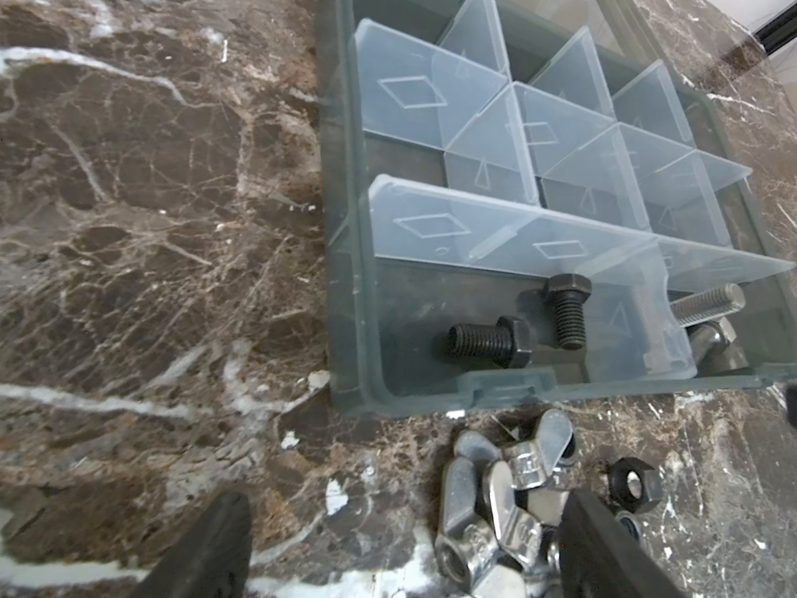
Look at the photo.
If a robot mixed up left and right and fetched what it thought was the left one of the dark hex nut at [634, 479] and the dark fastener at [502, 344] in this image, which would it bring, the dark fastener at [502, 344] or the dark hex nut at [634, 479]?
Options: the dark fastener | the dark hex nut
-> the dark hex nut
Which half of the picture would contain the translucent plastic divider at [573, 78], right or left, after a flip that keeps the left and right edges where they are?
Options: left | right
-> right
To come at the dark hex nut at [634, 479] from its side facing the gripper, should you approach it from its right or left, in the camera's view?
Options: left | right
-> left
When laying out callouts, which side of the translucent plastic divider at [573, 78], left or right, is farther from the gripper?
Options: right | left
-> right
